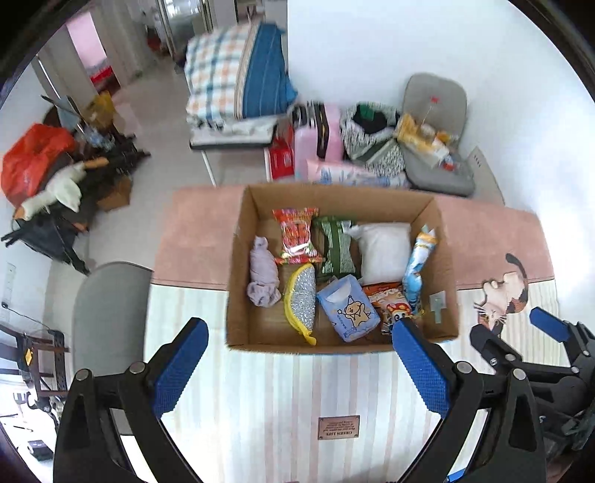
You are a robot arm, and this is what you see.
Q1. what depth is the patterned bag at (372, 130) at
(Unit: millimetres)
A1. ~890mm

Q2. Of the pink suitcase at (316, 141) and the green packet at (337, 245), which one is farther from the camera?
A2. the pink suitcase

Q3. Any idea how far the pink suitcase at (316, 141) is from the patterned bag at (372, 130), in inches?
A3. ~11.2in

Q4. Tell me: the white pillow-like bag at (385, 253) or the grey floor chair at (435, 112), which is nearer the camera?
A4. the white pillow-like bag

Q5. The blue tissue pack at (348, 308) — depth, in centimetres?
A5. ~31.7cm

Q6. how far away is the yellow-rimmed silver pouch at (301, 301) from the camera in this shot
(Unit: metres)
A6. ~0.319m

